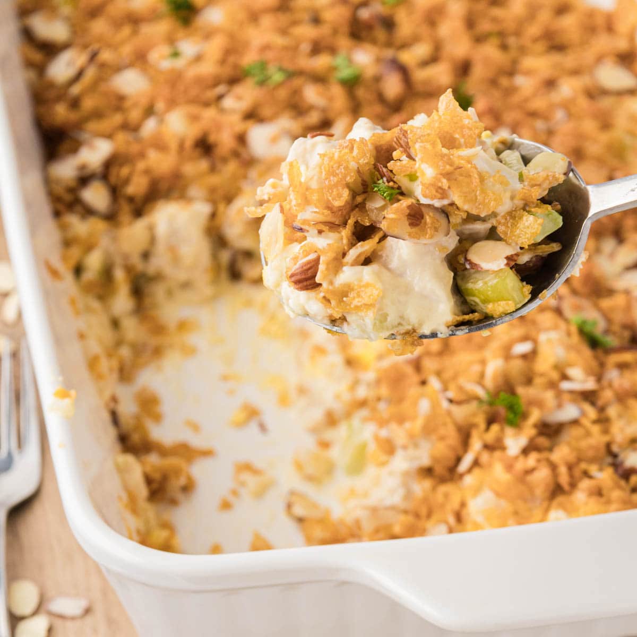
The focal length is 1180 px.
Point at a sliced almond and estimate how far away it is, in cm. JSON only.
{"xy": [415, 222], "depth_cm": 29.1}
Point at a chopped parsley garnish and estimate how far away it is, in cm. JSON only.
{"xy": [267, 72], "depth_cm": 44.2}
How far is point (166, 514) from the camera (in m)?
0.385
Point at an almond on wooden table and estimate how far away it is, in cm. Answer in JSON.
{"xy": [68, 607], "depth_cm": 36.3}
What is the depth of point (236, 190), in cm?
43.8
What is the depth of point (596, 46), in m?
0.458
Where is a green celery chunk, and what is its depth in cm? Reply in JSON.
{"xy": [493, 290], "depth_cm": 30.1}
